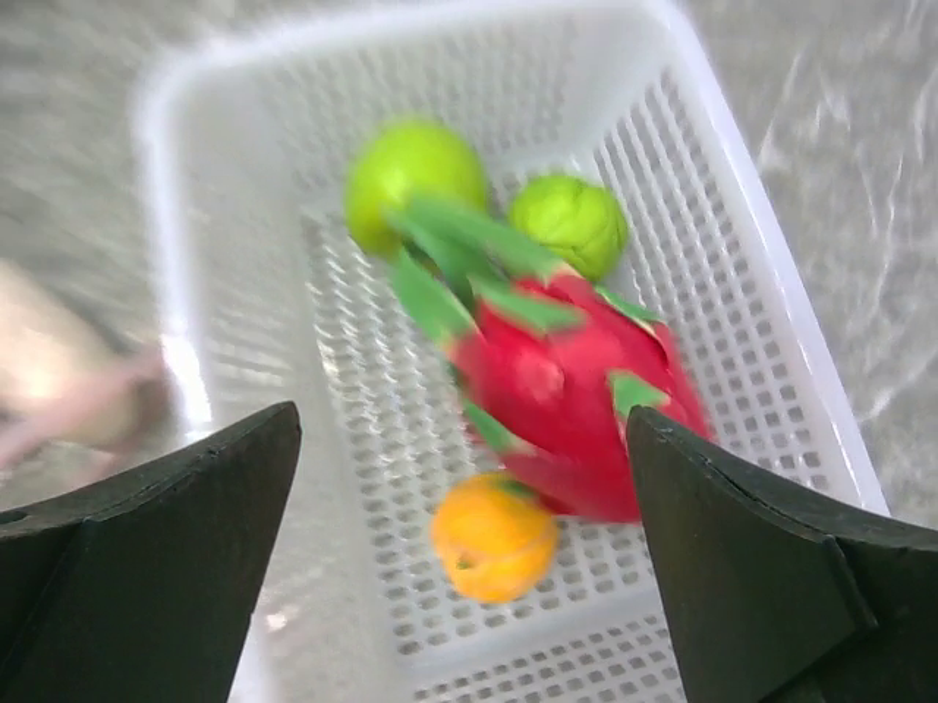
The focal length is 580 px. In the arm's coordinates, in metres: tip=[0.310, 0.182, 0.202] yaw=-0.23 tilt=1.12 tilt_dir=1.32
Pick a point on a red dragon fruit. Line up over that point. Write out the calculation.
Red dragon fruit: at (581, 387)
Where the gripper would land: (458, 461)
Error right in the image ≈ 0.047 m
Error up in the image ≈ 0.022 m
Image right, in the arm's axes = (cos(yaw), sin(yaw)) = (cos(-0.23), sin(-0.23)) = (0.974, -0.228)
Image up, in the arm's axes = (-sin(yaw), cos(yaw)) = (0.228, 0.974)
Move = error right × image right + error up × image up = 0.047 × (0.974, -0.228) + 0.022 × (0.228, 0.974) = (0.051, 0.011) m
Target = tip + move = (0.310, 0.182) + (0.051, 0.011) = (0.361, 0.193) m
Length of the move = √(0.051² + 0.011²) = 0.052 m
Lined up before the move (within 0.02 m)? 0.052 ≥ 0.02, so no
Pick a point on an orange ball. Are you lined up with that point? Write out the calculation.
Orange ball: at (491, 536)
Where the gripper would land: (458, 461)
Error right in the image ≈ 0.016 m
Error up in the image ≈ -0.038 m
Image right, in the arm's axes = (cos(yaw), sin(yaw)) = (cos(-0.23), sin(-0.23)) = (0.974, -0.228)
Image up, in the arm's axes = (-sin(yaw), cos(yaw)) = (0.228, 0.974)
Move = error right × image right + error up × image up = 0.016 × (0.974, -0.228) + (-0.038) × (0.228, 0.974) = (0.007, -0.041) m
Target = tip + move = (0.310, 0.182) + (0.007, -0.041) = (0.317, 0.141) m
Length of the move = √(0.007² + (-0.041)²) = 0.042 m
Lined up (within 0.02 m)? 0.042 ≥ 0.02, so no
